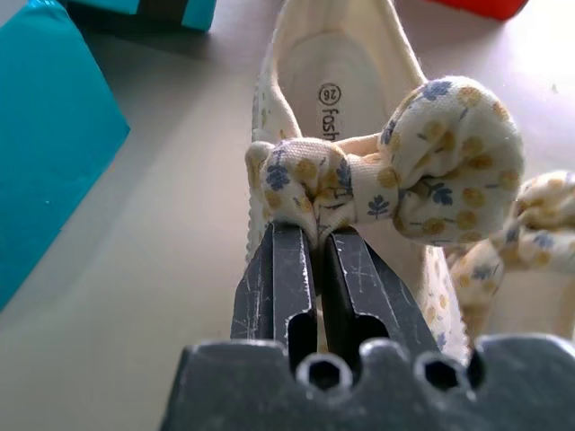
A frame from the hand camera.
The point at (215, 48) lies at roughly 25.2 cm from the camera.
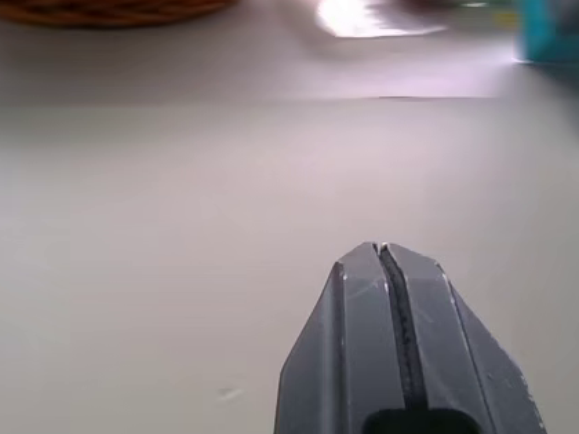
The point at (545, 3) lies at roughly 26.0 cm from the camera.
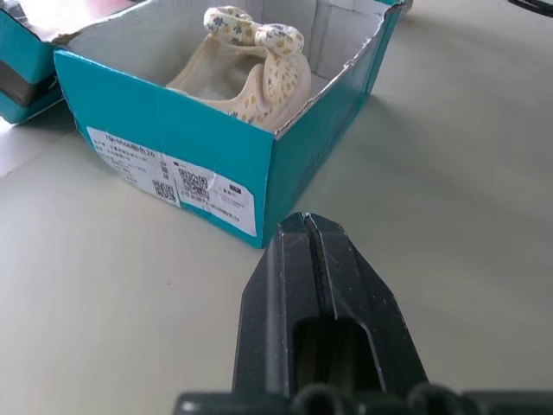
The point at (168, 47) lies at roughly 24.7 cm from the camera.
